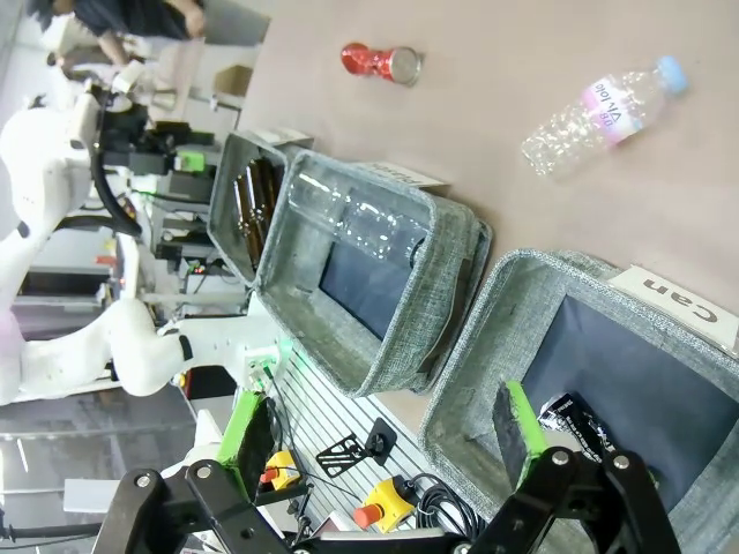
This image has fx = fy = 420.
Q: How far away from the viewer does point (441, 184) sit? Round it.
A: Approx. 47 cm.
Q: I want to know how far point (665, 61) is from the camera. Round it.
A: Approx. 25 cm.
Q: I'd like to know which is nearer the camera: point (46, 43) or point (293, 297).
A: Point (293, 297).
